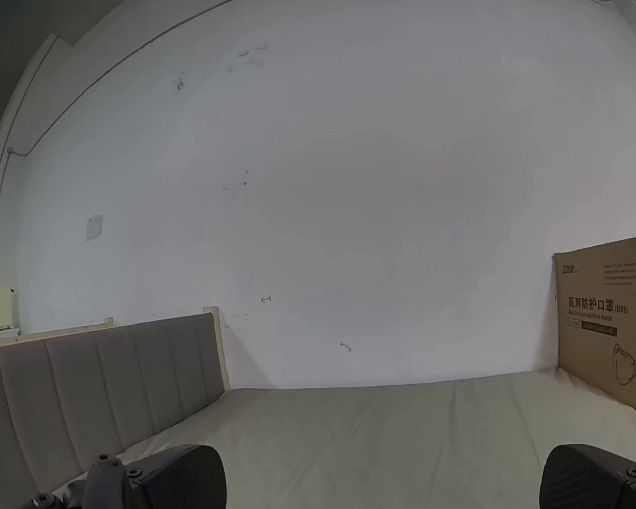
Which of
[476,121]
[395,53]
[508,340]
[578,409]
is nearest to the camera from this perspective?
[578,409]

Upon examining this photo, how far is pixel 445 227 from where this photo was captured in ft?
3.49

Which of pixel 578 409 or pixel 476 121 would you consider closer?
pixel 578 409

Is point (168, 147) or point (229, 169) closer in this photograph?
point (229, 169)

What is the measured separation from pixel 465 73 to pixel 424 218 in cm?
80.4

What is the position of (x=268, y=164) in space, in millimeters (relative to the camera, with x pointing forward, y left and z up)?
(1322, 243, 425)

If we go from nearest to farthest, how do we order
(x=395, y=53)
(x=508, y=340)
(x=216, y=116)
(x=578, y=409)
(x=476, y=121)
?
(x=578, y=409) < (x=508, y=340) < (x=476, y=121) < (x=395, y=53) < (x=216, y=116)

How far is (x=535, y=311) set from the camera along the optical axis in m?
0.92

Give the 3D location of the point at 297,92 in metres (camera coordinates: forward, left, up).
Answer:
(1.336, 0.139, 0.822)

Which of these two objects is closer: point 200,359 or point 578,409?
point 578,409

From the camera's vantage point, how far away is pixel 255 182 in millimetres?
1330

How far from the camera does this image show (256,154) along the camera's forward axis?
134.8cm

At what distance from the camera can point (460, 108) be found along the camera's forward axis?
3.593 feet

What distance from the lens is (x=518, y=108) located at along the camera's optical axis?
1012 millimetres

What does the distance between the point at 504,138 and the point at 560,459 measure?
4.422ft

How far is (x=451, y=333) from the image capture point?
3.309 ft

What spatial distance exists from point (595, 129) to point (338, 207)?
1354 millimetres

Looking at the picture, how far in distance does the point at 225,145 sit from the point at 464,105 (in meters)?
1.16

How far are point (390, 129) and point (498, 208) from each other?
0.57m

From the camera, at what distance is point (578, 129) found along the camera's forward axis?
35.80 inches

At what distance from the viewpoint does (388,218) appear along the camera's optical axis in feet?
3.72

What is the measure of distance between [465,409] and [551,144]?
3.938 ft

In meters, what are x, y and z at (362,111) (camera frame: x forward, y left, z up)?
(1.222, -0.170, 0.660)
